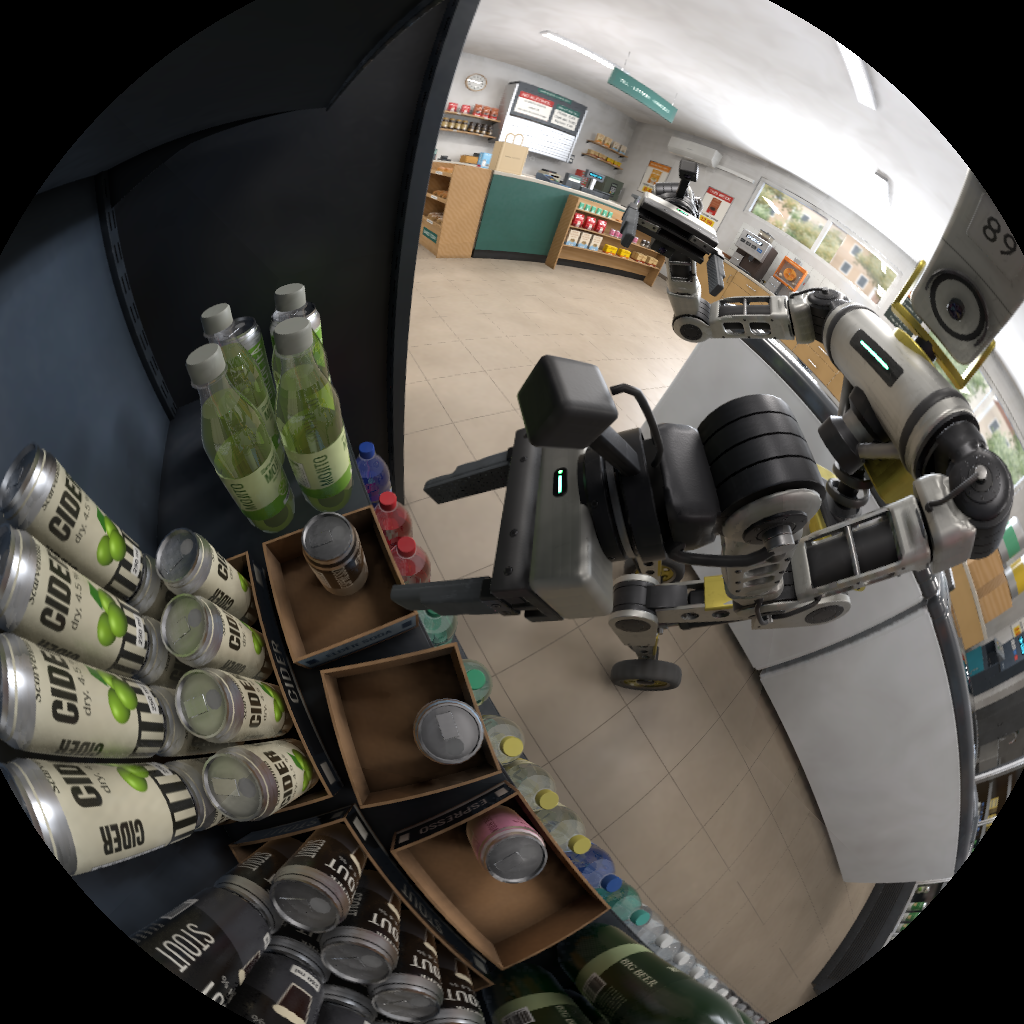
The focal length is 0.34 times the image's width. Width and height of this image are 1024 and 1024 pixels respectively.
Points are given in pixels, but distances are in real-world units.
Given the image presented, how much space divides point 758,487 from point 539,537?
100 mm

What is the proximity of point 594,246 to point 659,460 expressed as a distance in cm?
394.7

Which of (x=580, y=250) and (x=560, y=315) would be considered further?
(x=580, y=250)

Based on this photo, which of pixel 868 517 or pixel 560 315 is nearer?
pixel 868 517

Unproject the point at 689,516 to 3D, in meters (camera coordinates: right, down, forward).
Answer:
(0.076, 0.002, 0.135)

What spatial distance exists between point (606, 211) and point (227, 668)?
4.048 m

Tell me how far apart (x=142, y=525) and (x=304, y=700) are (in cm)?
30.1

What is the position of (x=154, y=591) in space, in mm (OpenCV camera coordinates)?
(-280, 62, 160)

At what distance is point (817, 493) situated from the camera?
0.109m

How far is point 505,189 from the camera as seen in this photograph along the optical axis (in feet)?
6.708

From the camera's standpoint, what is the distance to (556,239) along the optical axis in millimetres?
2670

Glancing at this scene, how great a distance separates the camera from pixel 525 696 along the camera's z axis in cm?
86.4

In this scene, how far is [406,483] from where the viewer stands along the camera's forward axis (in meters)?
1.137

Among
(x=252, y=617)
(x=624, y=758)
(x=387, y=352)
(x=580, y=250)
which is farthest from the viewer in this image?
(x=580, y=250)

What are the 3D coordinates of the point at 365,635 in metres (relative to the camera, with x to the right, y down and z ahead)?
(-0.127, 0.107, 0.267)

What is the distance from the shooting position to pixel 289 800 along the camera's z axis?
5.78 inches

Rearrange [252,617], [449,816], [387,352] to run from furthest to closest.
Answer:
[387,352]
[252,617]
[449,816]

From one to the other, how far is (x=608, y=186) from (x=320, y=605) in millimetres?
6801

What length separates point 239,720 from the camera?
0.472 ft

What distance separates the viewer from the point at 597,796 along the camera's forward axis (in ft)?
2.399

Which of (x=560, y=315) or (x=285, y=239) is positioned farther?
(x=560, y=315)

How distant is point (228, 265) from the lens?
0.308 meters

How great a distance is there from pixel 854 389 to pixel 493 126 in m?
5.598
